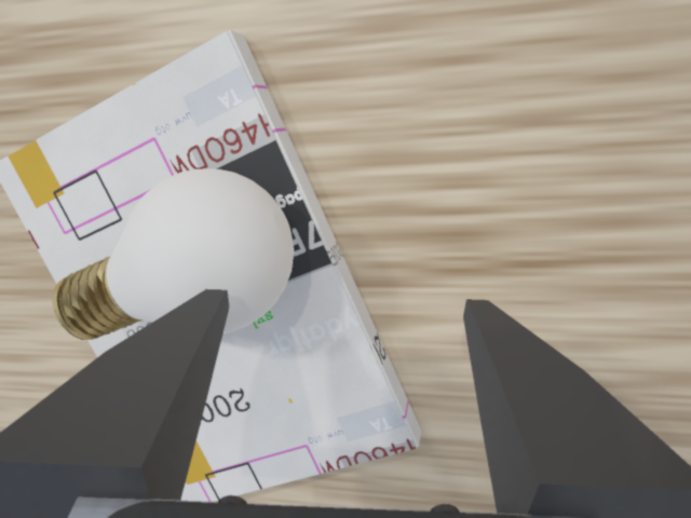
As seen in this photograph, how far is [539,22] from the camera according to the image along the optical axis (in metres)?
0.176

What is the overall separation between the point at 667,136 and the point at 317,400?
159 mm

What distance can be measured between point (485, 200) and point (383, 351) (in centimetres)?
7.2

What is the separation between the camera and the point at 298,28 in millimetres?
192

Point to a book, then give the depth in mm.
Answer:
(269, 370), 218 mm

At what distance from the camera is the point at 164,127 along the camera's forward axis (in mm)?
199

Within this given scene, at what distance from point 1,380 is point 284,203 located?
0.184 metres

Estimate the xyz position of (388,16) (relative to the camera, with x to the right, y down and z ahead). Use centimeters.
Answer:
(1.5, -8.4, 18.5)

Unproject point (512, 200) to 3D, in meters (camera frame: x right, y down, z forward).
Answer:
(0.060, -0.021, 0.193)

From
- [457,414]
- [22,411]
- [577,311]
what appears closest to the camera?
[577,311]

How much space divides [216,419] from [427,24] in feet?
0.584

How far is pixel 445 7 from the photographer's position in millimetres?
180

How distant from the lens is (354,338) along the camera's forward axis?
206 mm

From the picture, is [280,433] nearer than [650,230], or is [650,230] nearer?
[650,230]

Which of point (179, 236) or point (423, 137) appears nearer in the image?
point (179, 236)

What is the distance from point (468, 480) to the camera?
0.227 m

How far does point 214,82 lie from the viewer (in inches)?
7.50

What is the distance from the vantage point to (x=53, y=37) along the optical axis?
0.212 m

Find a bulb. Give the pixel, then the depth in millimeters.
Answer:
(184, 257), 151 millimeters
